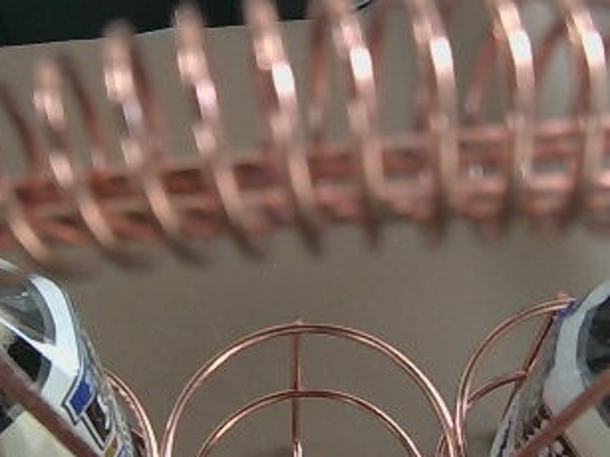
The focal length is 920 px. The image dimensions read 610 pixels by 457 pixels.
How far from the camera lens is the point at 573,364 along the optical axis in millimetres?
214

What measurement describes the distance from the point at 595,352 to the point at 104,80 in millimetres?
342

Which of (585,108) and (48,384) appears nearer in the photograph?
(585,108)

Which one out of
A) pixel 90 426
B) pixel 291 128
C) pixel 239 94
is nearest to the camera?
pixel 291 128

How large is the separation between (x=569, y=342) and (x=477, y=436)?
17.7cm

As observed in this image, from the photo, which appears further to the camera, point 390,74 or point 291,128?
point 390,74

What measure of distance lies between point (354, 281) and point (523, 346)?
8.1cm

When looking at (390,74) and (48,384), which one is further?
(390,74)

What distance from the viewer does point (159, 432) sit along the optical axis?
1.276ft

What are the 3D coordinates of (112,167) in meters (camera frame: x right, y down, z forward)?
(-0.020, -0.006, 0.098)

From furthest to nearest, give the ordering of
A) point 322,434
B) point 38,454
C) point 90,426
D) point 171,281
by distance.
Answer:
1. point 171,281
2. point 322,434
3. point 90,426
4. point 38,454

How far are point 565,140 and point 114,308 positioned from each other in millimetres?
340

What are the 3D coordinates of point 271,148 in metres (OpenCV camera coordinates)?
(-0.004, -0.009, 0.098)

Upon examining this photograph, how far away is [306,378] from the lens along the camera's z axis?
1.318ft

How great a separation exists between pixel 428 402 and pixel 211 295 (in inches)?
4.26

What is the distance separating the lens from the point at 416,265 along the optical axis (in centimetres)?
43.1

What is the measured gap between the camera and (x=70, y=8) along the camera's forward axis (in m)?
0.57

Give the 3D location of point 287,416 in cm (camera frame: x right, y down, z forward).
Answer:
(-0.8, 8.0, 39.2)

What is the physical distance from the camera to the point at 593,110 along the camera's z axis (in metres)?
0.10

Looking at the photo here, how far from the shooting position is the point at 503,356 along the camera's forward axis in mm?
407

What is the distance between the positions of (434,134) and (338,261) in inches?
13.30

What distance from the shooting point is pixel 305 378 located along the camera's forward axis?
40.2 centimetres

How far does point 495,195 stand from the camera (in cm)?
9.7
